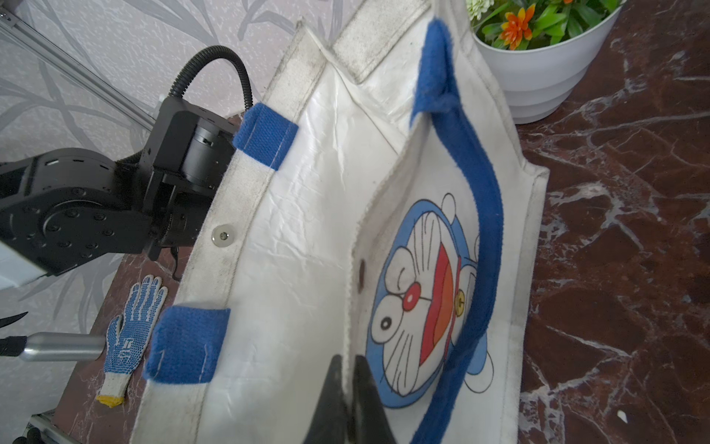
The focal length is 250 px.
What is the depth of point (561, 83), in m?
0.27
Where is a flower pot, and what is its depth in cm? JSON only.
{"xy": [538, 76], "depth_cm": 25.9}
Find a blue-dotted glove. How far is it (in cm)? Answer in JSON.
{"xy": [131, 326], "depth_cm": 51.2}
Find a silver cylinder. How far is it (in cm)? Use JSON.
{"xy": [60, 346], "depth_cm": 48.2}
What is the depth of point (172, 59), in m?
0.60
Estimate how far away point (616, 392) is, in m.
0.21
